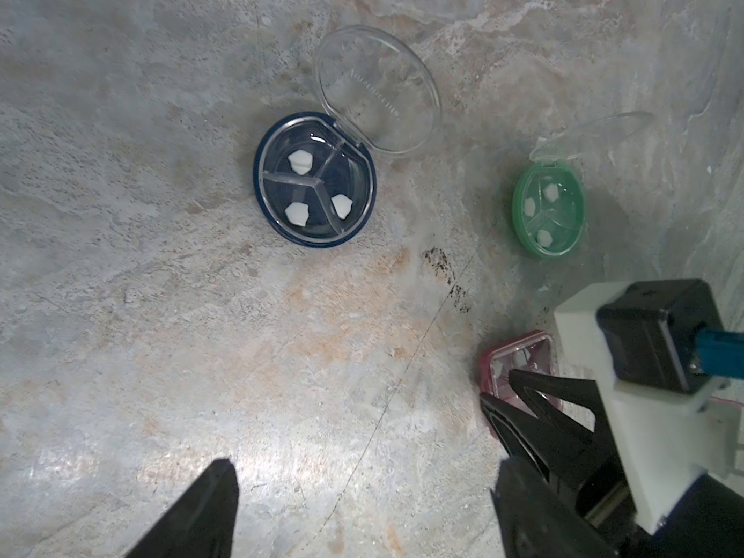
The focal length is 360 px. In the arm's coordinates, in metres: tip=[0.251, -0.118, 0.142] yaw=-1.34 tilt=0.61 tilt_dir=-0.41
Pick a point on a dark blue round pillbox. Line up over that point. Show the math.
Dark blue round pillbox: pixel (315, 178)
Where the gripper would land: (280, 356)
Offset right in the image ≈ 0.020 m
Offset up in the image ≈ 0.102 m
Image right, in the arm's axes = (cos(yaw), sin(yaw)) = (cos(-1.34), sin(-1.34)) = (0.229, -0.973)
Image up, in the arm's axes = (-sin(yaw), cos(yaw)) = (0.973, 0.229)
Move = offset right × image right + offset up × image up = 0.020 × (0.229, -0.973) + 0.102 × (0.973, 0.229) = (0.104, 0.004) m
Target = tip + move = (0.251, -0.118) + (0.104, 0.004) = (0.355, -0.114) m
Length of the move = √(0.104² + 0.004²) = 0.104 m
Lined up already (within 0.02 m)? 0.104 ≥ 0.02, so no
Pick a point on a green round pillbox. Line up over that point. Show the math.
Green round pillbox: pixel (548, 210)
Where the gripper would land: (280, 356)
Offset right in the image ≈ 0.218 m
Offset up in the image ≈ 0.095 m
Image right, in the arm's axes = (cos(yaw), sin(yaw)) = (cos(-1.34), sin(-1.34)) = (0.229, -0.973)
Image up, in the arm's axes = (-sin(yaw), cos(yaw)) = (0.973, 0.229)
Move = offset right × image right + offset up × image up = 0.218 × (0.229, -0.973) + 0.095 × (0.973, 0.229) = (0.142, -0.190) m
Target = tip + move = (0.251, -0.118) + (0.142, -0.190) = (0.393, -0.308) m
Length of the move = √(0.142² + (-0.190)²) = 0.237 m
Lined up already (within 0.02 m)? 0.237 ≥ 0.02, so no
